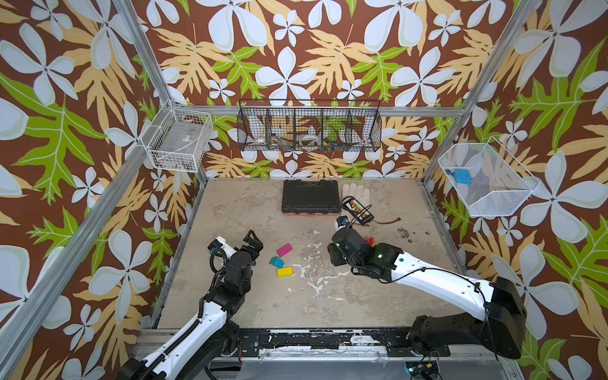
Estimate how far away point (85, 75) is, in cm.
57.7
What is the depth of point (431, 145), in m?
1.103
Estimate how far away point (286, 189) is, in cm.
113.3
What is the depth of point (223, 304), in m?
0.586
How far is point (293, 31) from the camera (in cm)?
74.7
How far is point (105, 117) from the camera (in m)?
0.638
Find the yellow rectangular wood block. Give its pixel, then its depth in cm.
(281, 272), 90.7 cm
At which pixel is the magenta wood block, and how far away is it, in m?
(287, 249), 0.970 m
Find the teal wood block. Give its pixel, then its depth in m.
(276, 261), 0.914 m
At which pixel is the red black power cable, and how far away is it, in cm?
(398, 218), 107.0 cm
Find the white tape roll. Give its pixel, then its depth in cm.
(308, 139), 100.6 cm
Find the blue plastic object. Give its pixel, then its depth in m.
(464, 177), 0.873 m
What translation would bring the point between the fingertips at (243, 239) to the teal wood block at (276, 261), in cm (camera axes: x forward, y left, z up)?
8.8, -10.9, -10.3
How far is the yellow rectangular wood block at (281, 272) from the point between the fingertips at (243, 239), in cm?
20.6
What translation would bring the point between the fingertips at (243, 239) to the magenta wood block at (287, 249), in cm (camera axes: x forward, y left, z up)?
14.3, -14.6, -6.4
